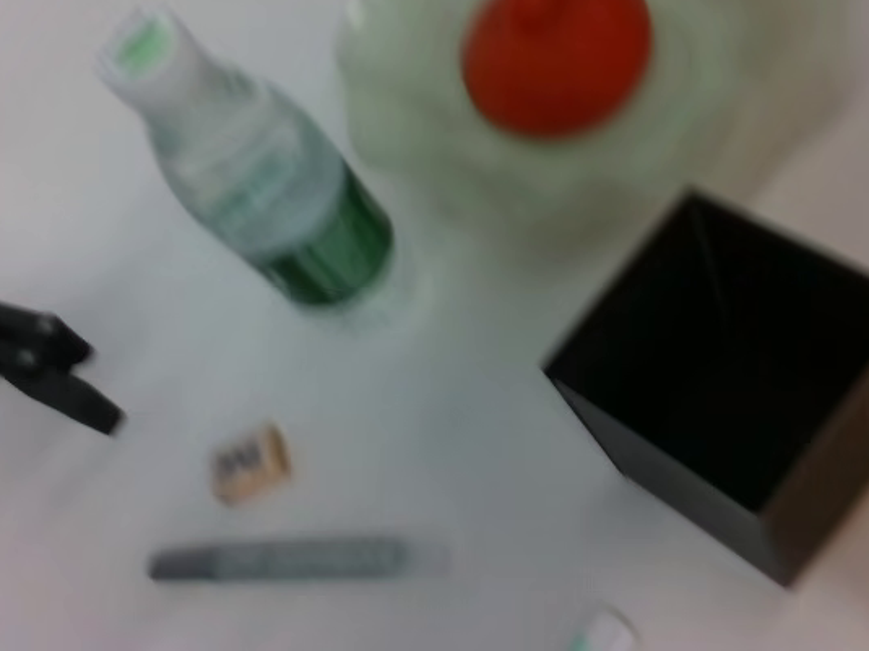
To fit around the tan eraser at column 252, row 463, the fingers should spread 35mm.
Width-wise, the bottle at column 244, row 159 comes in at 55mm.
